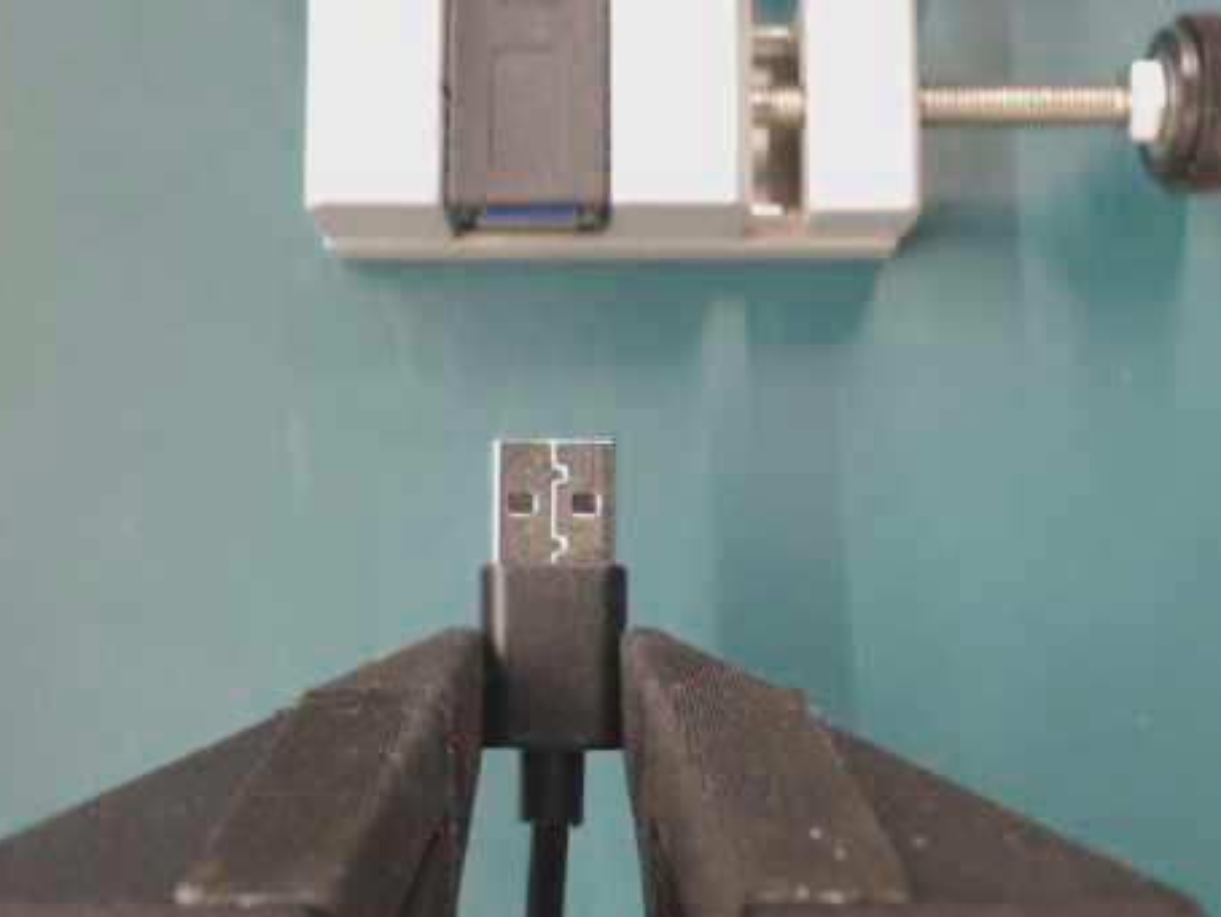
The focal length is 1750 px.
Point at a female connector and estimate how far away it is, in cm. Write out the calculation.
Location: (525, 111)
Endpoints: (445, 116), (609, 116)
Size in the image = 609 - 445 = 164 px
True size ≈ 1.6 cm
Depth = focal length * true size / size in the image = 1750 * 1.6 / 164 = 17.1 cm
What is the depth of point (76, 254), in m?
0.20
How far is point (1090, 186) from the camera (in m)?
0.20
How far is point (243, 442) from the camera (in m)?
0.20
